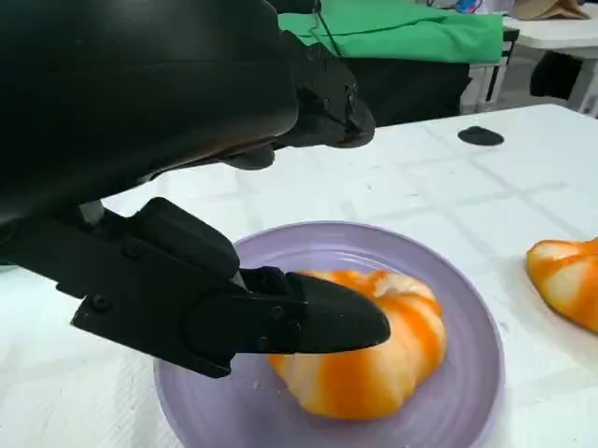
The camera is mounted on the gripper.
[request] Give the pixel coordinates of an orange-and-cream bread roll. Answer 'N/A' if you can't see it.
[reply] <378, 378>
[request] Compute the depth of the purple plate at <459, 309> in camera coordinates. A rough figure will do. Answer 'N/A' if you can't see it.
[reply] 24 centimetres.
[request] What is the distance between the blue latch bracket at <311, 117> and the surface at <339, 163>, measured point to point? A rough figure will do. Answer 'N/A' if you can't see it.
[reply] N/A
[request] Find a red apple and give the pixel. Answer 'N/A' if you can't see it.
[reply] N/A
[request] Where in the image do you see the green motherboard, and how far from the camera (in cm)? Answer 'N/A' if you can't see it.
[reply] N/A
